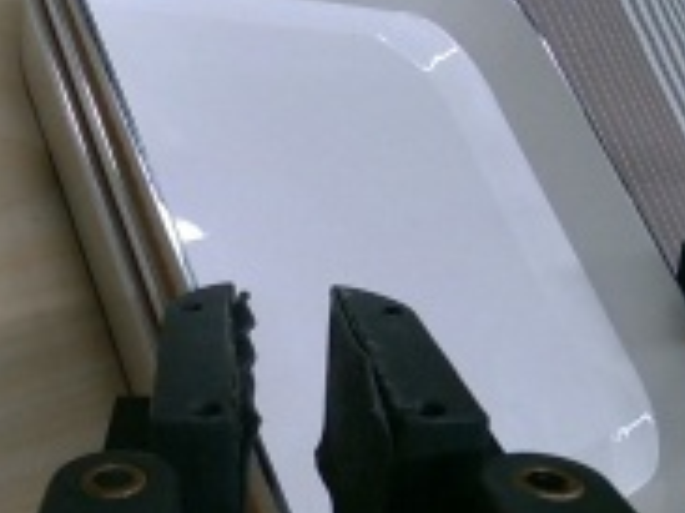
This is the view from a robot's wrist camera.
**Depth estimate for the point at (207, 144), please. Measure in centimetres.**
About 16.8 cm.

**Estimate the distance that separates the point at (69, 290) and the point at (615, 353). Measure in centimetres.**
About 15.5 cm.

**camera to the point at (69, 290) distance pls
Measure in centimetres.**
About 13.7 cm.

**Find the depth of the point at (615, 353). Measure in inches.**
About 9.1 in.

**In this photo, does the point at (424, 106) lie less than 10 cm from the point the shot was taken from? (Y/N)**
N.

